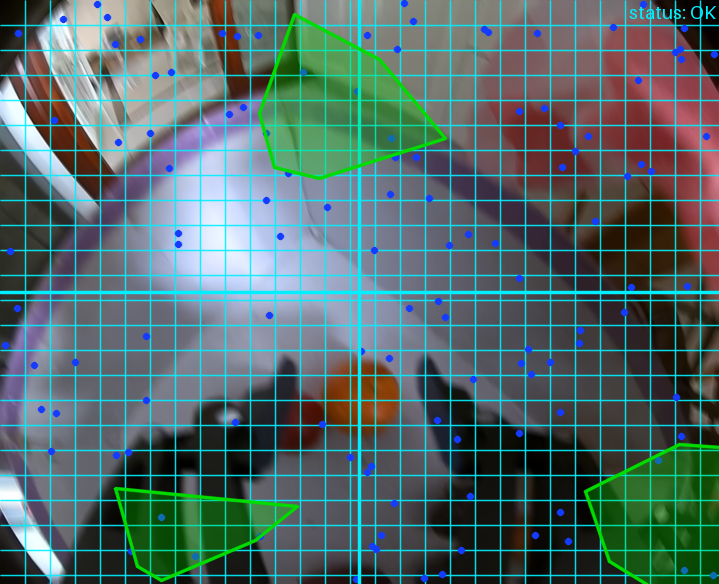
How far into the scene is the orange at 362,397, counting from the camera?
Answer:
Approximately 12 centimetres.
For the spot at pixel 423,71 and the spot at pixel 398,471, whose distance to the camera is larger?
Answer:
The spot at pixel 423,71.
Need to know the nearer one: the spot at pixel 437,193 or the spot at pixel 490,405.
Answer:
The spot at pixel 437,193.
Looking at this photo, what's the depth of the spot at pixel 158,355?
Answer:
Approximately 14 centimetres.
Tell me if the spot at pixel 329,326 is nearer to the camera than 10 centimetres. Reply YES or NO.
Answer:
NO.
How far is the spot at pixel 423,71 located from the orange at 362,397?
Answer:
Approximately 89 centimetres.
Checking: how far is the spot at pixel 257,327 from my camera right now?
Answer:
Approximately 17 centimetres.
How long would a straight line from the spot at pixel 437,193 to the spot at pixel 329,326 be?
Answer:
Approximately 11 centimetres.
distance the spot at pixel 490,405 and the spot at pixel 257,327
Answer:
Approximately 16 centimetres.
